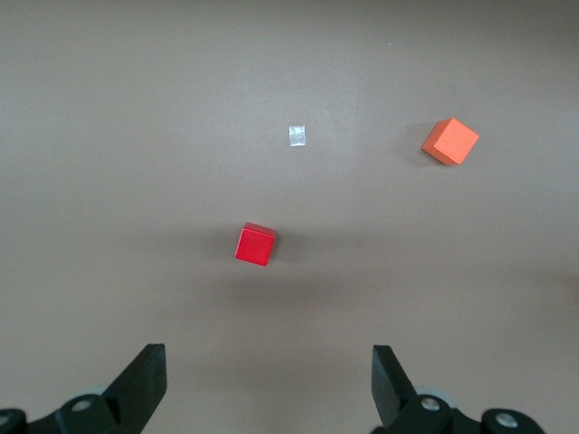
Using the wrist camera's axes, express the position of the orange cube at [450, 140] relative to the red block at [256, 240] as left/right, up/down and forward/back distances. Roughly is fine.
right 11 in; up 6 in; back 1 in
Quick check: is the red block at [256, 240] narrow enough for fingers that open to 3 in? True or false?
true
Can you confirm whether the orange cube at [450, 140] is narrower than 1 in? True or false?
false
